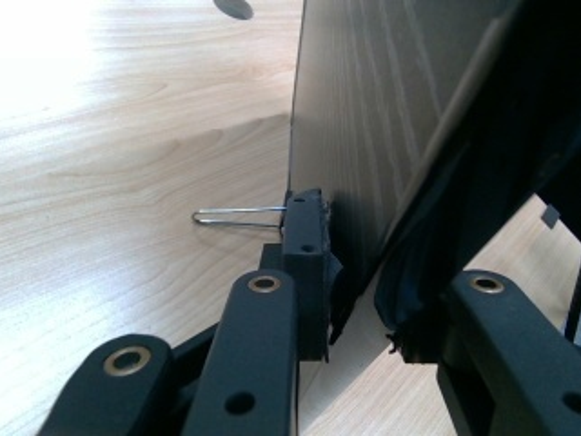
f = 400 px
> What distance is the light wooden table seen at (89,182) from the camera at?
Roughly 28.4 centimetres
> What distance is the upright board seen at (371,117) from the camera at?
Roughly 7.9 centimetres
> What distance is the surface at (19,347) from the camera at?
Roughly 21.9 centimetres
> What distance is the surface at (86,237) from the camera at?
Roughly 26.3 centimetres
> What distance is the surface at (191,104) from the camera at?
Roughly 36.2 centimetres
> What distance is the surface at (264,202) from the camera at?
Roughly 33.7 centimetres
